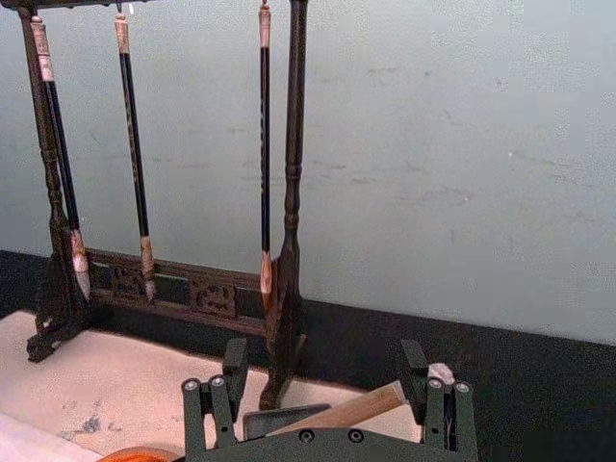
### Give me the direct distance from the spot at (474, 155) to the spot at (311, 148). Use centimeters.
18.1 centimeters

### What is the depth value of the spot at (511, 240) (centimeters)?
42.0 centimeters

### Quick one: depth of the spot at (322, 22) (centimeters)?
40.1 centimeters

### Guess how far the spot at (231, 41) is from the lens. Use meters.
0.434 meters

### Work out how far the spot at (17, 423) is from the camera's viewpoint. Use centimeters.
31.3 centimeters

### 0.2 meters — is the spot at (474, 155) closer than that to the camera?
No

